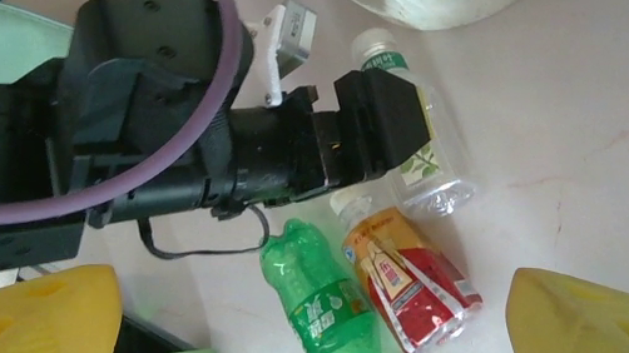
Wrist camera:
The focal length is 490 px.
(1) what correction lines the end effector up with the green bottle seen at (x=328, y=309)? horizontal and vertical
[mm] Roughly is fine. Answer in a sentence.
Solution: For a straight-on approach to the green bottle seen at (x=328, y=309), shift the end effector 13 mm to the right and 221 mm down.
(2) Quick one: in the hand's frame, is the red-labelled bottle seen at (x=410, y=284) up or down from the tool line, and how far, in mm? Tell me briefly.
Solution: Move 177 mm down.
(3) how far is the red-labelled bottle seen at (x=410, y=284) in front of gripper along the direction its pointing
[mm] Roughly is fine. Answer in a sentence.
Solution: Moving straight along its axis, the tool tip reaches the level of the red-labelled bottle seen at (x=410, y=284) after 175 mm.
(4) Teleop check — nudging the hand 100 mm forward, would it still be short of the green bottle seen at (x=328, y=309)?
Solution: Yes
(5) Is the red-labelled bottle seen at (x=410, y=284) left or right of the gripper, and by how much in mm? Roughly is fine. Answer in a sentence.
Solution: The side offset from the fingertips to the red-labelled bottle seen at (x=410, y=284) works out to 66 mm to the right.
